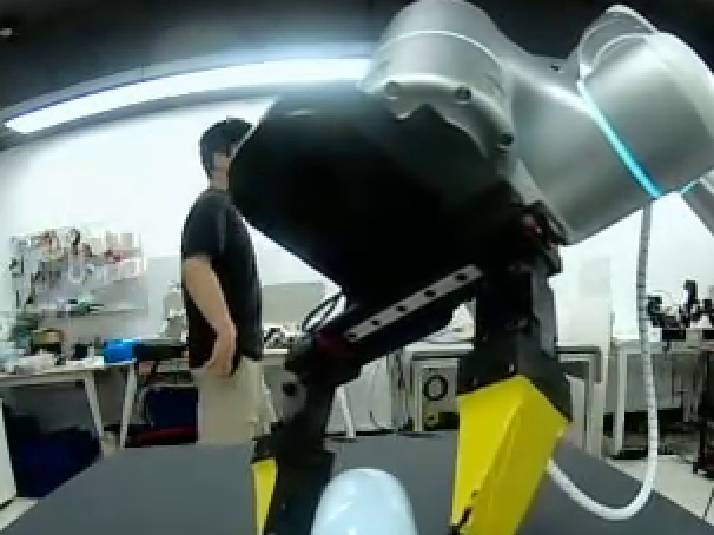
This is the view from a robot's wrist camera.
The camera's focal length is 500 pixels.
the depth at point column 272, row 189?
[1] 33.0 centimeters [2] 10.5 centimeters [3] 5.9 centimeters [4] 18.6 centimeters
4
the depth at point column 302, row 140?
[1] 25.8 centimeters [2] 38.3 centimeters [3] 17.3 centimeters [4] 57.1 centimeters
3
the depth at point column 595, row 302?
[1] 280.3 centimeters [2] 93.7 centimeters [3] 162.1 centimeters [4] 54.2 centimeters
1
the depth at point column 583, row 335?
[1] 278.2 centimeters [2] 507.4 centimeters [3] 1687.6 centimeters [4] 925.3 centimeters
1
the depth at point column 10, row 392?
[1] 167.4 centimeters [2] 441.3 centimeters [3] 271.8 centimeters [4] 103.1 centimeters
3
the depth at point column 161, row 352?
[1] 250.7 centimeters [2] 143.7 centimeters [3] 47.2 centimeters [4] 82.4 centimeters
1
